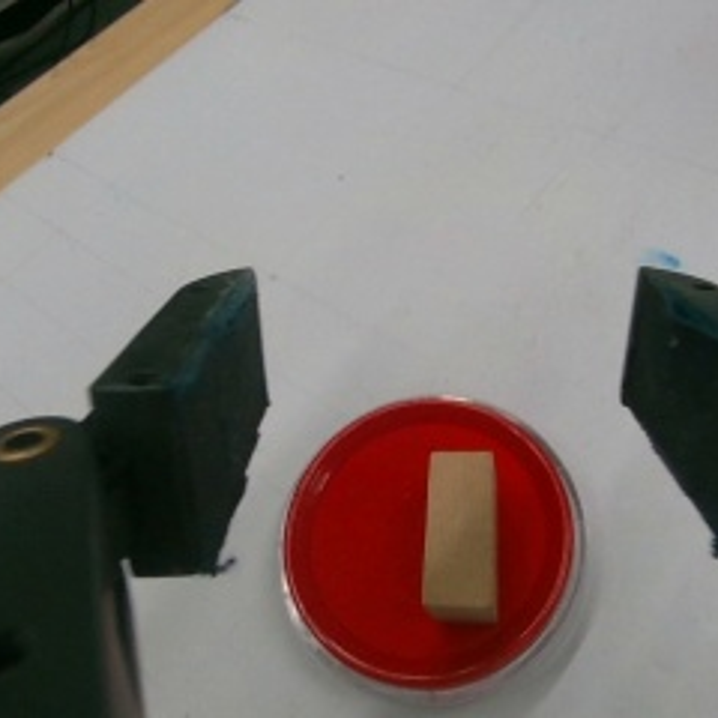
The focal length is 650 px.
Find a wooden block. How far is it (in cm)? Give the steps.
Pixel: (459, 560)
Opposite edges: (426, 537), (495, 537)
Size in the image = 495 - 426 = 69 px
True size: about 1.5 cm
Distance = focal length * true size / size in the image = 650 * 1.5 / 69 = 14.1 cm
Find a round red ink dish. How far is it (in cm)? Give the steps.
Pixel: (432, 662)
Opposite edges: (365, 682), (499, 415)
Size in the image = sqrt((499 - 365)^2 + (682 - 415)^2) = 299 px
True size: about 7.6 cm
Distance = focal length * true size / size in the image = 650 * 7.6 / 299 = 16.5 cm
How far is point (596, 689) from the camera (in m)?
0.156
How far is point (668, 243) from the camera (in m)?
0.222
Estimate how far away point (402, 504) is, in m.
0.175
